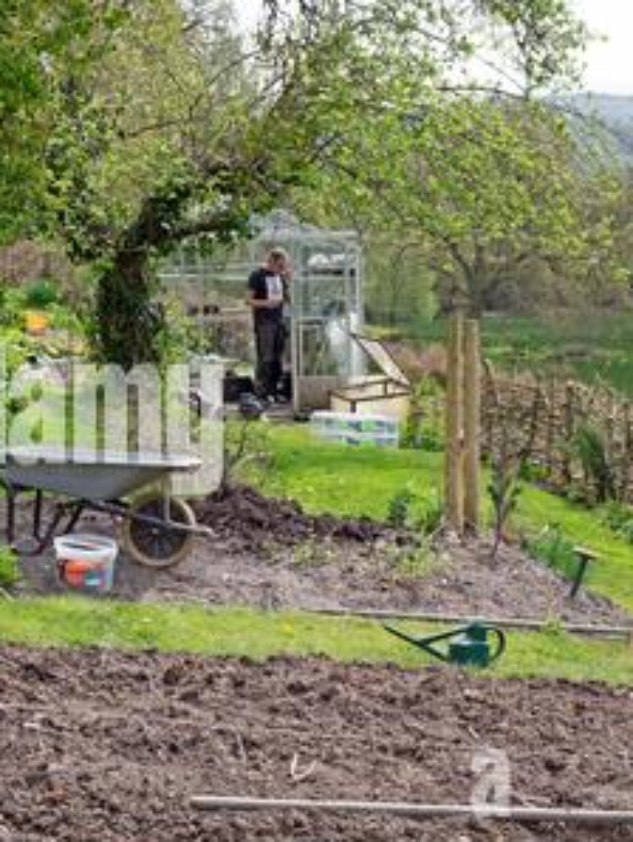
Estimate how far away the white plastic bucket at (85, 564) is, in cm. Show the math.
Edges: (53, 552), (118, 552)
Real span: about 30.4 cm
Span in pixels = 118 - 53 = 65 px
Focal length: about 1760 px
Distance from the camera = focal length * real span / span in pixels = 1760 * 30.4 / 65 = 823.1 cm
